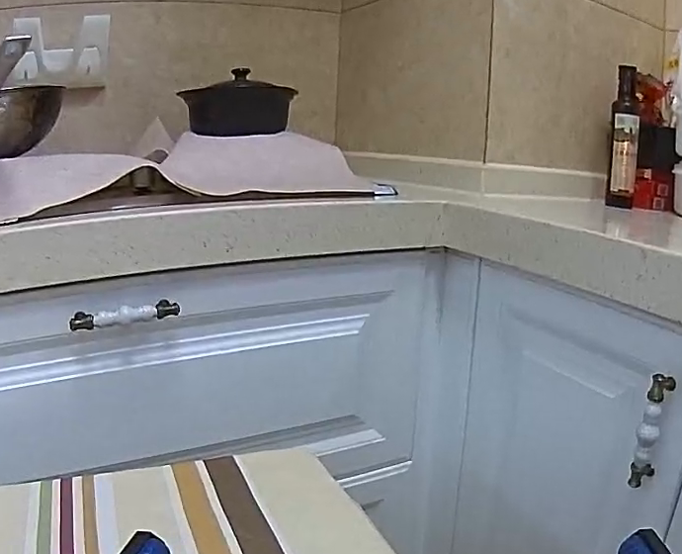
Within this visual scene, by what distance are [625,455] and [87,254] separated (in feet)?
1.90

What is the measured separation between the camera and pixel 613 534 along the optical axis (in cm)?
56.4

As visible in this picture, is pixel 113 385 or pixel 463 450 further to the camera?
pixel 463 450

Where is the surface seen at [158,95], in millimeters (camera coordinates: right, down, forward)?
(-352, -357, 1111)

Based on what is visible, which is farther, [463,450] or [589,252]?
[463,450]

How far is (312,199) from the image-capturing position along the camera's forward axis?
2.279 ft

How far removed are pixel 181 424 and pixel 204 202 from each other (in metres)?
0.25

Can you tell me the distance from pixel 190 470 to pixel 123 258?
220 millimetres

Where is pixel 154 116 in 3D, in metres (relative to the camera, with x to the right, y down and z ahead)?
(-0.359, -0.317, 1.115)

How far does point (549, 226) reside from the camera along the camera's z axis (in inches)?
23.64

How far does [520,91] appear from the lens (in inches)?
34.91

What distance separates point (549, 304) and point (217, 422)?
1.326 ft

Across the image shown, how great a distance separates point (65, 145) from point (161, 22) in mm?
295

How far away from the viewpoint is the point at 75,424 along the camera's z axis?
24.06 inches

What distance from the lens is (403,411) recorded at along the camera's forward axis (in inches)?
32.54

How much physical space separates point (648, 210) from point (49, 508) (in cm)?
94.9

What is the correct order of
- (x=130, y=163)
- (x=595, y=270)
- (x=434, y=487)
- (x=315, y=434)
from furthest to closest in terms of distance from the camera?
1. (x=434, y=487)
2. (x=315, y=434)
3. (x=130, y=163)
4. (x=595, y=270)

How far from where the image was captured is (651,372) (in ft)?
1.71

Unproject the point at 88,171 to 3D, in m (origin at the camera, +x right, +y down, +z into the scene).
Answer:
(-0.284, -0.126, 0.643)

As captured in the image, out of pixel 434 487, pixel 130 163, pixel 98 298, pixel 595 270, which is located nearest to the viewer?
pixel 595 270

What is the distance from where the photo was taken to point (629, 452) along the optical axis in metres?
0.55

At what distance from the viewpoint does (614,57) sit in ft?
3.17
